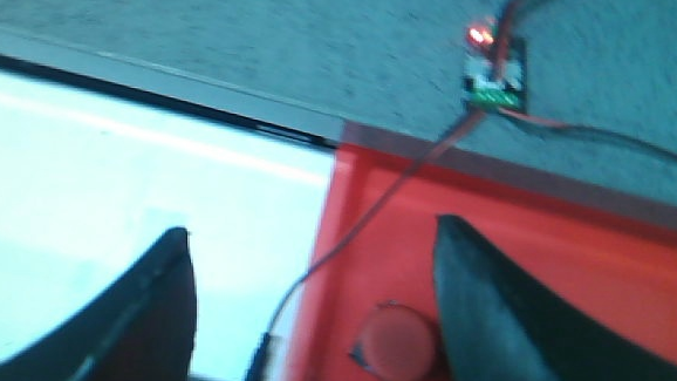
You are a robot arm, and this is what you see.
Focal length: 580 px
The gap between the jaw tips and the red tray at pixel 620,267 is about 34 cm.
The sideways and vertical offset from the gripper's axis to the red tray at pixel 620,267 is 20 cm right and 16 cm down.
